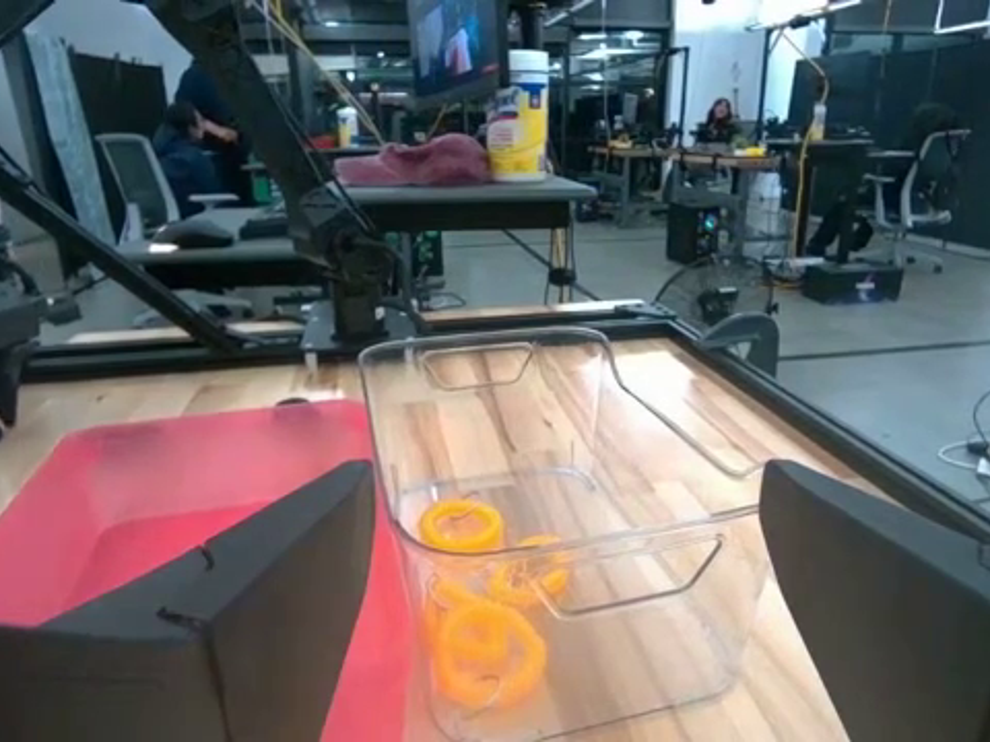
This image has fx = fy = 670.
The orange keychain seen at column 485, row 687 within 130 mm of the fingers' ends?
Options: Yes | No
No
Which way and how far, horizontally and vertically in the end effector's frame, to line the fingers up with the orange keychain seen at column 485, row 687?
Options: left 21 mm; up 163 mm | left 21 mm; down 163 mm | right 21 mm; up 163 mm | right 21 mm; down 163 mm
left 21 mm; down 163 mm
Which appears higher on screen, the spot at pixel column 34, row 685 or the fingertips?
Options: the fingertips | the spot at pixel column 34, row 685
the fingertips
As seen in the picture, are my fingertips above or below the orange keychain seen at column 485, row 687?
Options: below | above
above
